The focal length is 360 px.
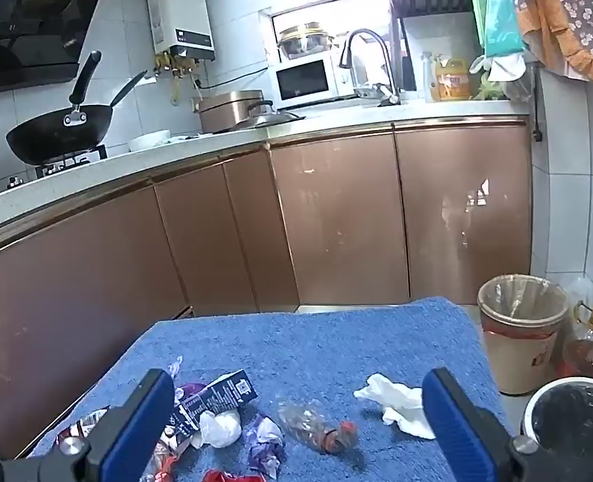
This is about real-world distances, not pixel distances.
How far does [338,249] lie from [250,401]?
3.054 feet

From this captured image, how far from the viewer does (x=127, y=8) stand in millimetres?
1252

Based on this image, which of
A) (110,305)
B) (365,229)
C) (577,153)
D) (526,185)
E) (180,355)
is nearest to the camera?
(180,355)

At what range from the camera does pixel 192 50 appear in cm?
151.9

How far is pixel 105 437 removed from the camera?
2.63 inches

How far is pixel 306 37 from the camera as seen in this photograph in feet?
5.264

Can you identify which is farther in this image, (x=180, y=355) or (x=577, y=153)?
(x=577, y=153)

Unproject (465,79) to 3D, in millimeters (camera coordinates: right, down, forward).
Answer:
(739, -732, 1330)

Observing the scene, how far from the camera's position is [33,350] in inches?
17.31

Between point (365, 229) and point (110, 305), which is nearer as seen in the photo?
point (110, 305)

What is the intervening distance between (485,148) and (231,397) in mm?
1034

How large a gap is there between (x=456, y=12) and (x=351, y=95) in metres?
0.680

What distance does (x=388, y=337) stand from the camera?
488mm

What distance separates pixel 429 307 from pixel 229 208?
26.24 inches

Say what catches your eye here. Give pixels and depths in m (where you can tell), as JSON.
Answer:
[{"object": "crushed clear bottle", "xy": [318, 426]}, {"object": "blue towel", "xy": [333, 347], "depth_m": 0.493}, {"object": "purple wrapper", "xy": [267, 443], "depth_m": 0.303}, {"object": "dark carton", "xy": [217, 397], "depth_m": 0.369}]

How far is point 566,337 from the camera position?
0.719 meters

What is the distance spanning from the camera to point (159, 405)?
91 mm

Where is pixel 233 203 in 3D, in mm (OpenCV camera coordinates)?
(-186, -112, 1045)
